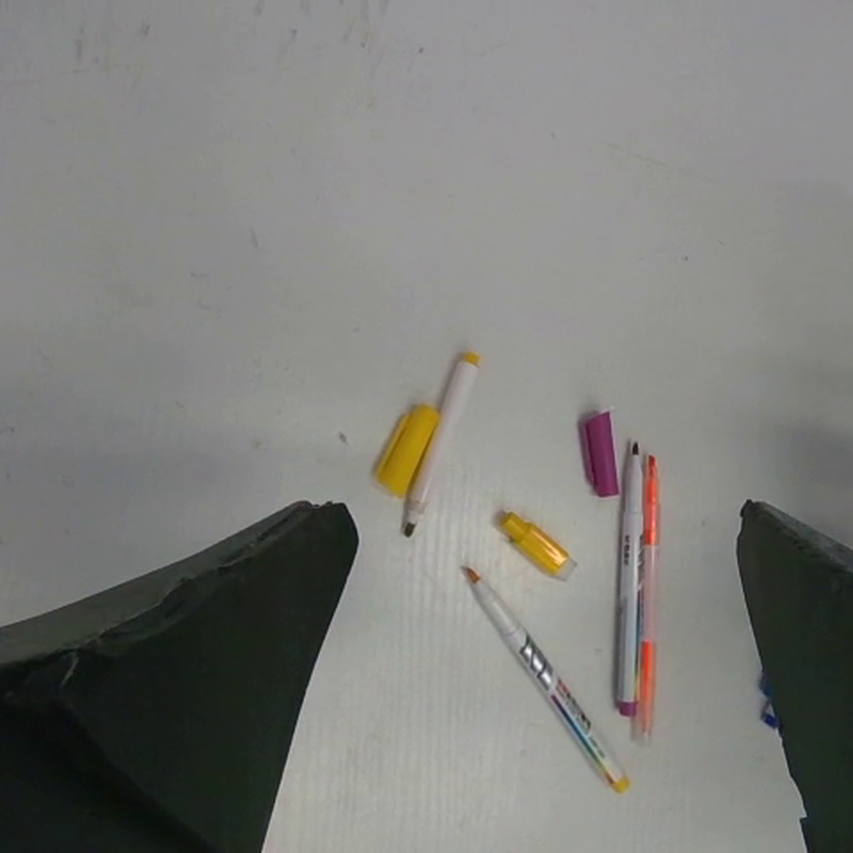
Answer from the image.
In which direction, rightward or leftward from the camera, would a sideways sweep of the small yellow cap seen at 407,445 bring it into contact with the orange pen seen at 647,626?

rightward

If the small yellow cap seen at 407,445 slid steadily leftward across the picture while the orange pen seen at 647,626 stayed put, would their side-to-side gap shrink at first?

no

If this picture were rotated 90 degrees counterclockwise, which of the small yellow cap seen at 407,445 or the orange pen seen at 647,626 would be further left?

the small yellow cap

